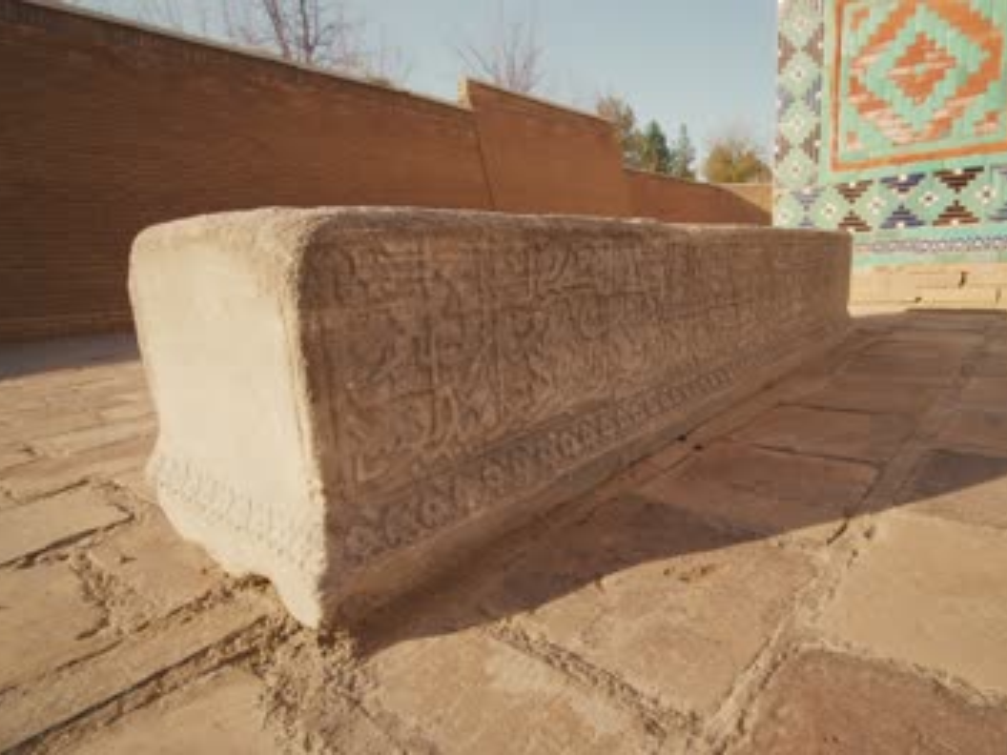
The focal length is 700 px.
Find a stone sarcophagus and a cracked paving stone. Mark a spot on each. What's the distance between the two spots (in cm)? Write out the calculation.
Stone sarcophagus: at (441, 370), depth ≈ 101.2 cm
Cracked paving stone: at (656, 599), depth ≈ 93.4 cm
Gap across the image ≈ 42.8 cm
Depth gap = 101.2 − 93.4 = 7.8 cm
Straight-line distance = √(gap across the image² + depth gap²) = √(42.8² + 7.8²) = 43.5 cm
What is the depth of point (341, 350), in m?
0.891
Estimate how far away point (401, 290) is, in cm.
95.0
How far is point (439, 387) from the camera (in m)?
1.009
